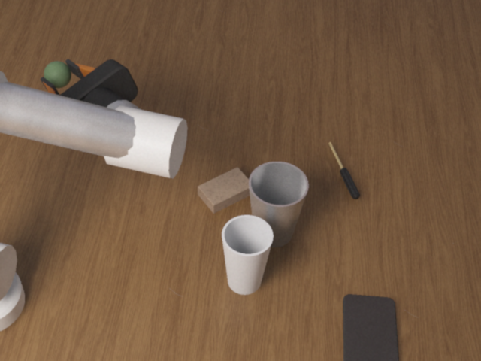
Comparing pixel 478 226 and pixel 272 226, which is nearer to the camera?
pixel 272 226

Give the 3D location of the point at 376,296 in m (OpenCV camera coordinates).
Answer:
(0.195, 0.166, 1.076)

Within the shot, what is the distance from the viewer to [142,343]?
102.4 centimetres

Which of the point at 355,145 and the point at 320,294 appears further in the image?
the point at 355,145

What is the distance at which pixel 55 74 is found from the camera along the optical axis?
1097mm

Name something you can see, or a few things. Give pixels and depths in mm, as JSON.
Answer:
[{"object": "screwdriver", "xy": [346, 177], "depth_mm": 1219}]

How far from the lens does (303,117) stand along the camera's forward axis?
1.325 meters

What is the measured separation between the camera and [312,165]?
4.101ft

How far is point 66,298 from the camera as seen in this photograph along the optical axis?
106.5cm

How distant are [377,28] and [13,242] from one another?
0.819 meters

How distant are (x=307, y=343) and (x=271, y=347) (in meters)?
0.050

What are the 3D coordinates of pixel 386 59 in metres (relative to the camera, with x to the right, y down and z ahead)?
(0.279, -0.232, 1.439)

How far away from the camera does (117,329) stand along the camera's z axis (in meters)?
1.036

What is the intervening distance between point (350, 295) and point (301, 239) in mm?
122

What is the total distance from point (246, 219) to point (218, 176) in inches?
6.99

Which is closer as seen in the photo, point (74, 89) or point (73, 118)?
point (73, 118)

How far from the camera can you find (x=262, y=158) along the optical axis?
1.257m

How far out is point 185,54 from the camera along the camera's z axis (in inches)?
56.19
